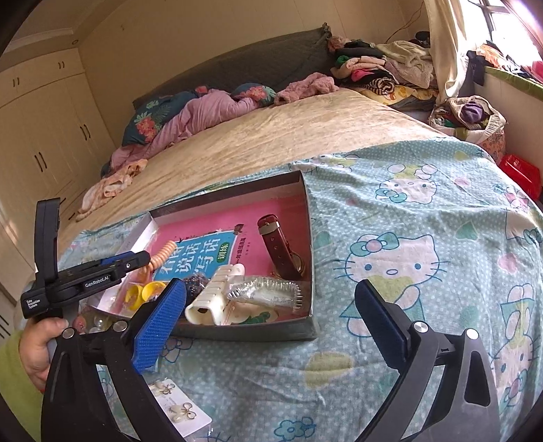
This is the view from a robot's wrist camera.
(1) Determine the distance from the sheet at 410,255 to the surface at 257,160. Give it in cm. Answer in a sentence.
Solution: Measured in 3D, the distance from the sheet at 410,255 to the surface at 257,160 is 41.1 cm.
